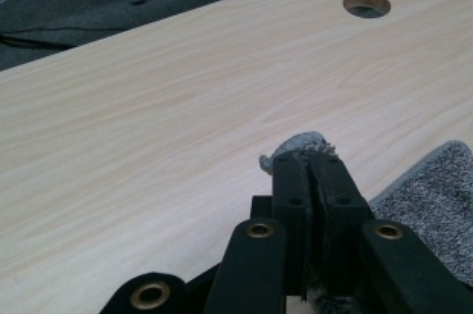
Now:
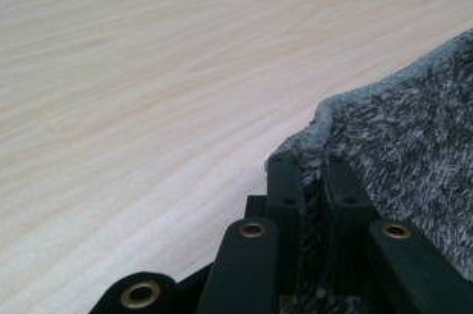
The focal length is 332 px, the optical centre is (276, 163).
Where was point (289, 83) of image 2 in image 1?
[342, 133]
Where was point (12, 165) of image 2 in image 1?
[140, 199]
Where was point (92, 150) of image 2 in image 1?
[196, 188]
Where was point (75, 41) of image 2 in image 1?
[170, 95]
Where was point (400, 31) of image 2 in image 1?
[432, 85]
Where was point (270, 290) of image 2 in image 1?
on the gripper
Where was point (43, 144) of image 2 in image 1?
[160, 182]
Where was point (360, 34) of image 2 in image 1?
[399, 88]
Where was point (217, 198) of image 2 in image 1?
hidden
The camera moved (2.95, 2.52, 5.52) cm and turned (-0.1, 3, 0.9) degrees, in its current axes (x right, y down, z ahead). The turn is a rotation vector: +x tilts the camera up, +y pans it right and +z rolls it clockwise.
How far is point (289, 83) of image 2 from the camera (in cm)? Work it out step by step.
Match in image 1: (342, 133)
Lens distortion: small
With the camera's turn undone = (342, 133) rotated by (0.1, -3, -0.9) degrees = (324, 132)
Shift in y = 132 − 83 = 49 px
Pixels from centre = 132 − 163 = -31 px
Depth = (focal length × move down − pixels from centre × move ahead) ÷ shift = (332 × 2.52 − (-31) × 5.52) ÷ 49 = (836.64 − (-171.12)) ÷ 49 = 1007.76 ÷ 49 = 20.6 cm
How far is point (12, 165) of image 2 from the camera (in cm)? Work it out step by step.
Match in image 1: (140, 199)
Lens distortion: small
With the camera's turn undone = (140, 199) rotated by (0.1, -3, -0.9) degrees = (120, 202)
Shift in x = 120 − 12 = 108 px
Pixels from centre = 120 − 276 = -156 px
Depth = (focal length × move right − pixels from centre × move ahead) ÷ shift = (332 × 2.95 − (-156) × 5.52) ÷ 108 = (979.4 − (-861.12)) ÷ 108 = 1840.52 ÷ 108 = 17.0 cm
